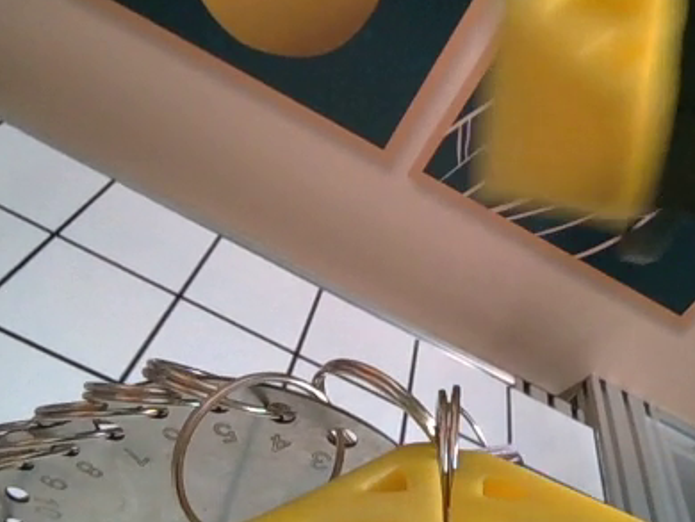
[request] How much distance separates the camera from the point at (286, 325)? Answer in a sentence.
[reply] In this image, the depth of the point at (286, 325) is roughly 58.9 centimeters.
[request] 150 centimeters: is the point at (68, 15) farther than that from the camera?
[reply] No.
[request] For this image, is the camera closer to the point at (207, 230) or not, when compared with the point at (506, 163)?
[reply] No.
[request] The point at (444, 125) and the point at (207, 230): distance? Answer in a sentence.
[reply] A straight line from the point at (444, 125) to the point at (207, 230) would be 23.1 centimeters long.
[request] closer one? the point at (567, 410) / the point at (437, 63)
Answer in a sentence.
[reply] Depth-wise, of the point at (567, 410) and the point at (437, 63), the nearer is the point at (437, 63).
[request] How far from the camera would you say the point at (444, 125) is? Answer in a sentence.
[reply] In camera coordinates, the point at (444, 125) has a depth of 63.5 centimeters.
